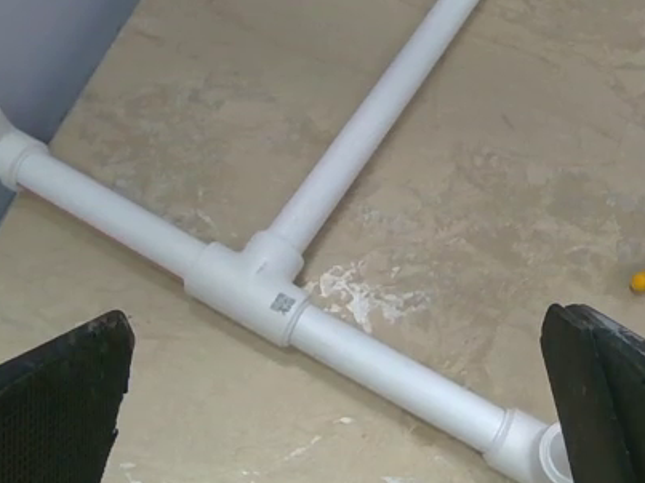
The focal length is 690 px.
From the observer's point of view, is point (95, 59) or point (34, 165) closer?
point (34, 165)

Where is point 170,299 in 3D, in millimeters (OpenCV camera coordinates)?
(-87, 33, 412)

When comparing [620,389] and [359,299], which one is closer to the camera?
[620,389]

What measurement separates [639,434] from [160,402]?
324mm

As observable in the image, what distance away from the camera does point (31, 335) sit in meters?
0.404

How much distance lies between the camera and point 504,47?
49.4cm

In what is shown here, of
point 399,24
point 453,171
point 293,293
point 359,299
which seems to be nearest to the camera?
point 293,293

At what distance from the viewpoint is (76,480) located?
0.120 meters

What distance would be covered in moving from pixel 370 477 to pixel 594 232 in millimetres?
207

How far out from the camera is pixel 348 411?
38.5 centimetres

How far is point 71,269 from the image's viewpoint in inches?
16.55

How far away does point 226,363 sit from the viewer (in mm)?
396

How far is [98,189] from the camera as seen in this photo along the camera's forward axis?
41.3 cm

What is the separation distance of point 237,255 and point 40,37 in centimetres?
20.3

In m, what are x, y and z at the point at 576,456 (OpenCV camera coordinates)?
(0.049, 0.041, 0.129)

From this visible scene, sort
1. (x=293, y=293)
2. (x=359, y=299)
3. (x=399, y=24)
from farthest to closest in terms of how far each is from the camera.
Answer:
(x=399, y=24), (x=359, y=299), (x=293, y=293)

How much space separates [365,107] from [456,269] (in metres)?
0.119

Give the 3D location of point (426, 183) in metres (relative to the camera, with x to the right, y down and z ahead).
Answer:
(0.069, -0.038, 0.445)

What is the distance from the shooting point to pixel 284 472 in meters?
0.372

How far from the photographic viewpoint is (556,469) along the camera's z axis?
0.324 metres

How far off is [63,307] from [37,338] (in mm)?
21

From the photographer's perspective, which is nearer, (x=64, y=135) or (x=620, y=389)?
(x=620, y=389)

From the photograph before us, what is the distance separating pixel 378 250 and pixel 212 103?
0.154 m
